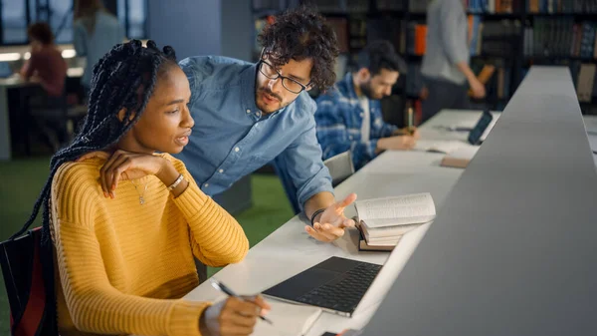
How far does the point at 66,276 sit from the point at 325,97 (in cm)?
204

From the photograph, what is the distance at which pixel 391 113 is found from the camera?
5922 millimetres

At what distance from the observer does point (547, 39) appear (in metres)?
5.56

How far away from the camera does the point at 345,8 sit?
5.90 meters

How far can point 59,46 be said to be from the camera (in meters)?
7.94

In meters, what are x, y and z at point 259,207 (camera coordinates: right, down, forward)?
(-0.27, 0.28, 4.61)

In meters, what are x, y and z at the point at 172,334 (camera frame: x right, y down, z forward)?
(-0.21, 0.27, 1.09)

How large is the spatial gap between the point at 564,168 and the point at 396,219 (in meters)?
0.72

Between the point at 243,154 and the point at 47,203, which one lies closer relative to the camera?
the point at 47,203

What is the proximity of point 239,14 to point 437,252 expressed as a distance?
3.65 m

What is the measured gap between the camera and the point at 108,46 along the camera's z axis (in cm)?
591

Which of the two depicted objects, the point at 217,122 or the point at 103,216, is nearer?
the point at 103,216

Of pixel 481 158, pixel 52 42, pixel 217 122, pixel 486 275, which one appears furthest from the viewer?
pixel 52 42

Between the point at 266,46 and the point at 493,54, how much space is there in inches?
166

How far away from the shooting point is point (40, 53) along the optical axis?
630 cm

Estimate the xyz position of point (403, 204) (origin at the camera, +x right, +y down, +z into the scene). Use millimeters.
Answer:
(288, 101, 1823)

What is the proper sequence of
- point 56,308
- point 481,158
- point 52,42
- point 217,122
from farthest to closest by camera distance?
1. point 52,42
2. point 217,122
3. point 56,308
4. point 481,158

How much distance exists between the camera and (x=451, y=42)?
5.06 meters

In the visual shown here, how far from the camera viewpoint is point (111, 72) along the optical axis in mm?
1383

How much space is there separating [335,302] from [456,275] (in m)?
0.79

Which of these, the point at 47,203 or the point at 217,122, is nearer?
the point at 47,203

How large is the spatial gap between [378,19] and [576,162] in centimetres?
496

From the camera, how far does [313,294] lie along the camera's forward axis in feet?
4.70
